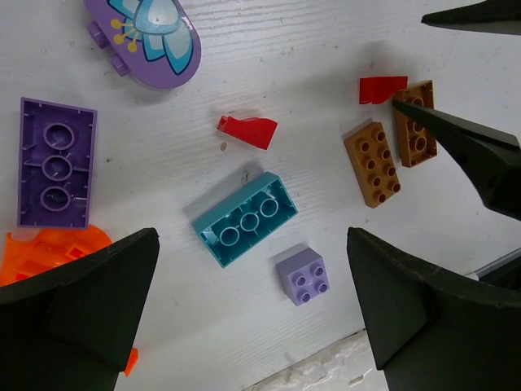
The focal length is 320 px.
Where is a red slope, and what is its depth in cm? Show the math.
Pixel: (248, 130)
Edge pixels: (222, 115), (272, 137)
Apparent size = √((272 − 222)² + (137 − 115)²) = 55 px
Physical size ≈ 3.5 cm
Depth = focal length × physical size ÷ apparent size = 320 × 3.5 ÷ 55 = 20.4 cm
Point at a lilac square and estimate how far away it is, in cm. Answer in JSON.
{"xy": [303, 277], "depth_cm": 23.7}
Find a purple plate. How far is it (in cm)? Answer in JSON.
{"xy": [55, 163], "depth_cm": 16.0}
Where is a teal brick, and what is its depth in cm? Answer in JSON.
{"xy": [244, 218], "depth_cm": 21.3}
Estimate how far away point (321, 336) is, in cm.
29.2
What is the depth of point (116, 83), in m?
0.178
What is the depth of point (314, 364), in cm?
29.5
